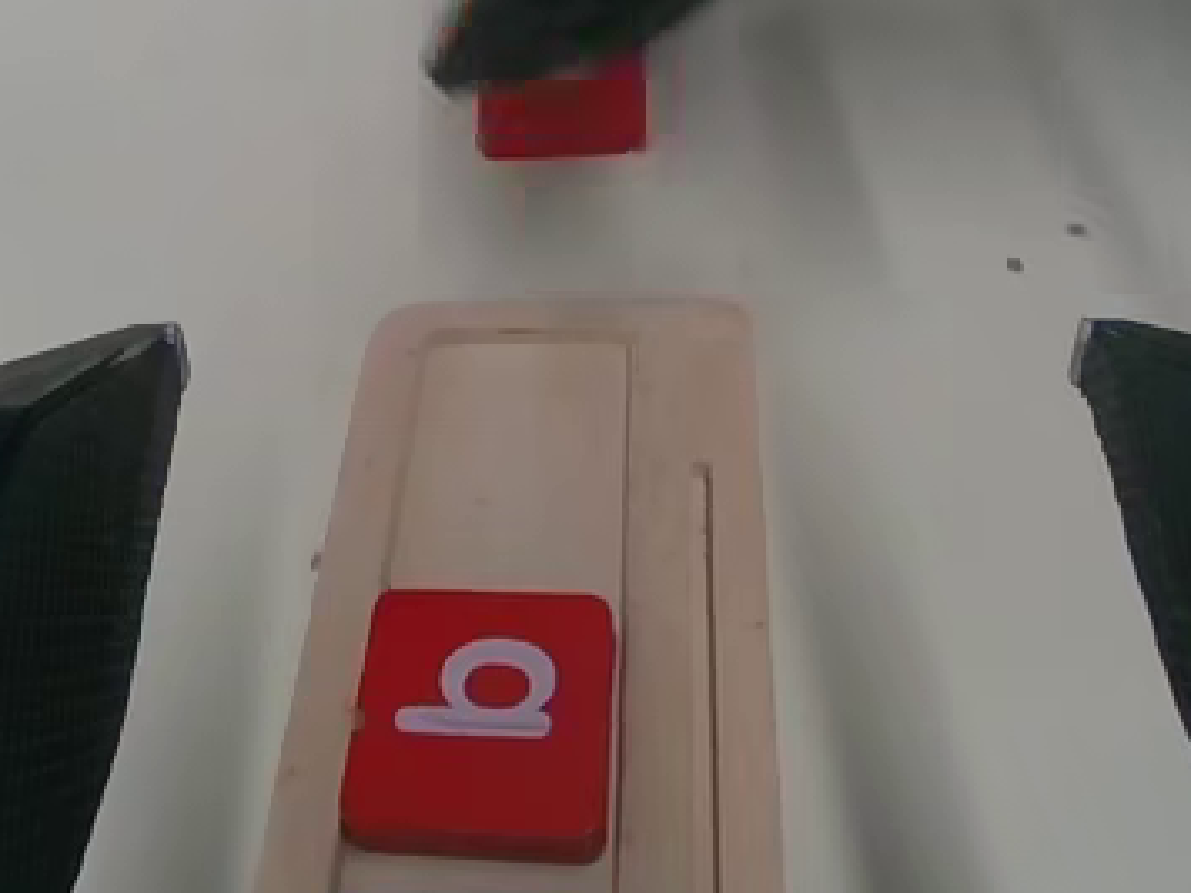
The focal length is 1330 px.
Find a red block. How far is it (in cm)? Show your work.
Pixel: (483, 740)
Edges: (472, 853), (486, 593)
Size in pixels = √((486 − 472)² + (853 − 593)²) = 260 px
Real size ≈ 3.2 cm
Distance from the camera = focal length × real size / size in pixels = 1330 × 3.2 / 260 = 16.4 cm
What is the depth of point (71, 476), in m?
0.079
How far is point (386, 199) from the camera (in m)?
0.249
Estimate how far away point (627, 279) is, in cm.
23.0
